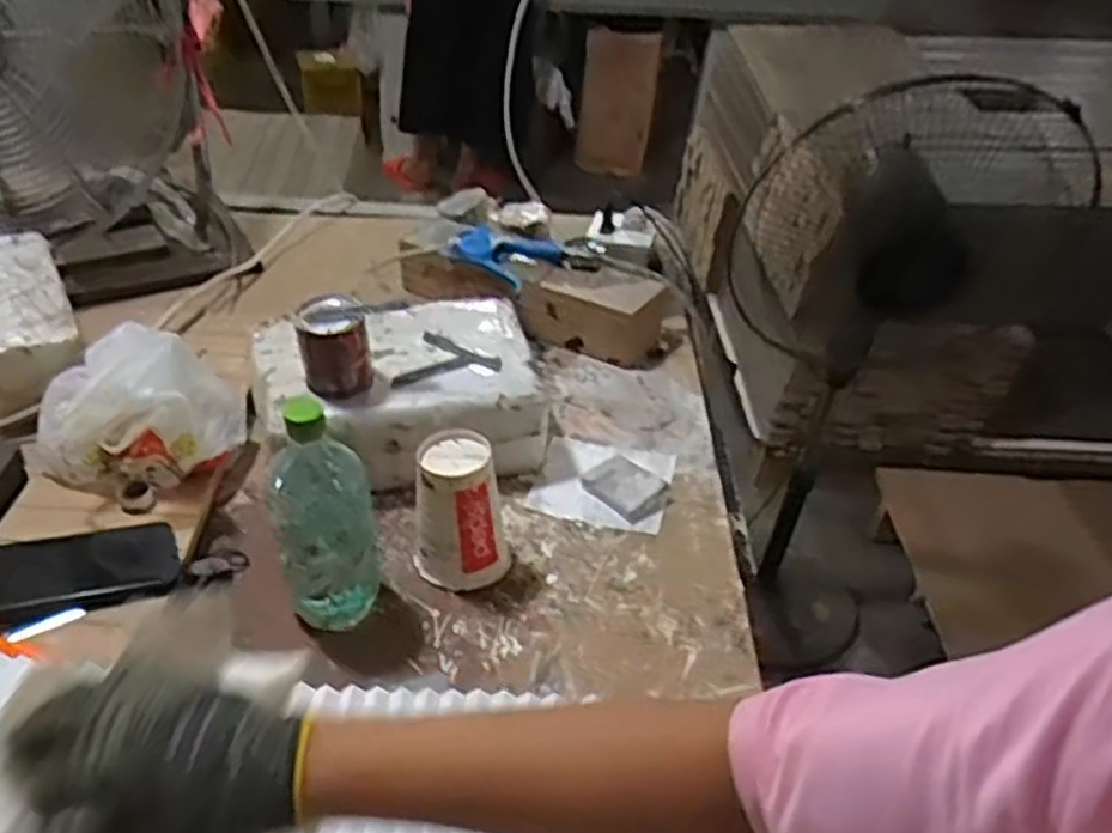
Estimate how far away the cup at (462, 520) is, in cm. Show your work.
Edge pixels: (442, 430), (470, 592)
Actual size parallel to the image plane ≈ 14.2 cm
Size in pixels = √((470 − 442)² + (592 − 430)²) = 164 px
Focal length ≈ 920 px
Distance from the camera = focal length × actual size / size in pixels = 920 × 14.2 / 164 = 79.7 cm
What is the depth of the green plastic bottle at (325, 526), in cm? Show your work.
Edge pixels: (302, 394), (341, 632)
Actual size parallel to the image plane ≈ 19.2 cm
Size in pixels = √((341 − 302)² + (632 − 394)²) = 241 px
Distance from the camera = focal length × actual size / size in pixels = 920 × 19.2 / 241 = 73.3 cm
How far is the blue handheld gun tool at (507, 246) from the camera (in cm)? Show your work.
Edge pixels: (446, 248), (574, 255)
Actual size parallel to the image plane ≈ 15.1 cm
Size in pixels = √((574 − 446)² + (255 − 248)²) = 128 px
Distance from the camera = focal length × actual size / size in pixels = 920 × 15.1 / 128 = 108.5 cm
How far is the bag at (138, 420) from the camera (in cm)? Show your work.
Edge pixels: (39, 408), (245, 410)
Actual size parallel to the image plane ≈ 19.8 cm
Size in pixels = √((245 − 39)² + (410 − 408)²) = 206 px
Distance from the camera = focal length × actual size / size in pixels = 920 × 19.8 / 206 = 88.4 cm
